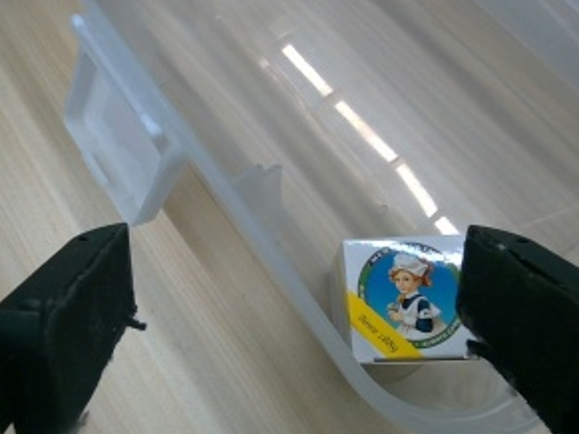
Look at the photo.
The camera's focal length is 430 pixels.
The nearer to the camera, of the spot at pixel (6,102) and the spot at pixel (253,309), is the spot at pixel (253,309).
